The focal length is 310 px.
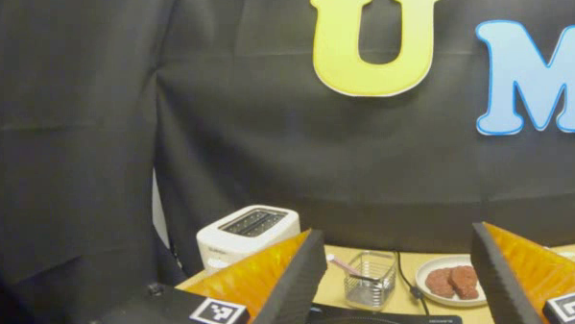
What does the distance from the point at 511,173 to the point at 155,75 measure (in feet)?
3.55

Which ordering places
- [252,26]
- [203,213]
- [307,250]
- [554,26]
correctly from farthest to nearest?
1. [203,213]
2. [252,26]
3. [554,26]
4. [307,250]

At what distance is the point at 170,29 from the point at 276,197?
2.312ft

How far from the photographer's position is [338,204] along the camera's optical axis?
0.80m

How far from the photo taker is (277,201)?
0.87 m

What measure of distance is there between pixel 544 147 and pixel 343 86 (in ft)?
1.81

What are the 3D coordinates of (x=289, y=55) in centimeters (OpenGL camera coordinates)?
(-0.5, 31.9, -78.4)

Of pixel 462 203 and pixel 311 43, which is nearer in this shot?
pixel 462 203

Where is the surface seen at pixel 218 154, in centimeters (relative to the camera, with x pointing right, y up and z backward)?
(-21.0, 1.8, -91.8)

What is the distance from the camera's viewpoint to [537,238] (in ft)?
1.96

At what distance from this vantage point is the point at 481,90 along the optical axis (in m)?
0.61

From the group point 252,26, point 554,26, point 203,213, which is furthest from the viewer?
point 203,213

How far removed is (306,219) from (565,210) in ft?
2.32

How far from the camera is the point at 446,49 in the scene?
2.051 feet

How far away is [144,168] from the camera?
878 millimetres

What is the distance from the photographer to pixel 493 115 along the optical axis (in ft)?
1.99

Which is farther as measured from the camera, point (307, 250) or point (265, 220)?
point (265, 220)

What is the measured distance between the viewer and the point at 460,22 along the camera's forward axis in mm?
600

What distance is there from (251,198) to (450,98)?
632mm

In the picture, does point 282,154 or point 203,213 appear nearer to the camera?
point 282,154

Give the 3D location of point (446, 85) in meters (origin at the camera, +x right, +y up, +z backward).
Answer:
(0.379, 0.204, -0.642)

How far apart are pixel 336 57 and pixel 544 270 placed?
74.5 cm

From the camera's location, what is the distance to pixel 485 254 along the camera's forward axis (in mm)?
113
